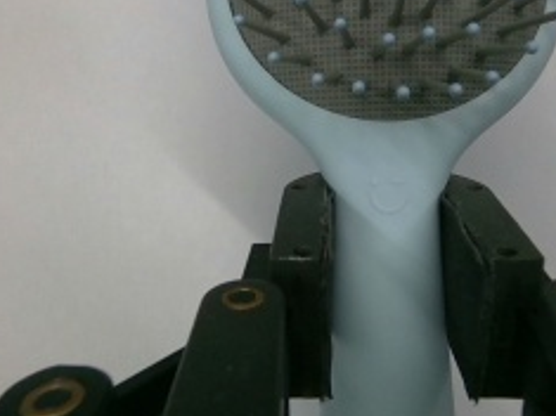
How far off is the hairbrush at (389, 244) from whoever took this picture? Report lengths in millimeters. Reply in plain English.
The hairbrush at (389, 244) lies at roughly 89 millimeters from the camera.
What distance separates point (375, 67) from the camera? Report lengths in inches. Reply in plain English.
The distance from the camera to point (375, 67) is 3.5 inches.
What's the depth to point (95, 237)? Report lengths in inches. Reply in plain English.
Looking through the camera, point (95, 237) is about 6.2 inches away.
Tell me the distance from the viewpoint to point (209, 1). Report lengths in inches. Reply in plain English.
The distance between the lens and point (209, 1) is 3.8 inches.
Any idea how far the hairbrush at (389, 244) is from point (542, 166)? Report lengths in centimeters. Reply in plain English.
distance from the hairbrush at (389, 244) to point (542, 166) is roughly 9.2 centimeters
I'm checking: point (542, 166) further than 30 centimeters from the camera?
no
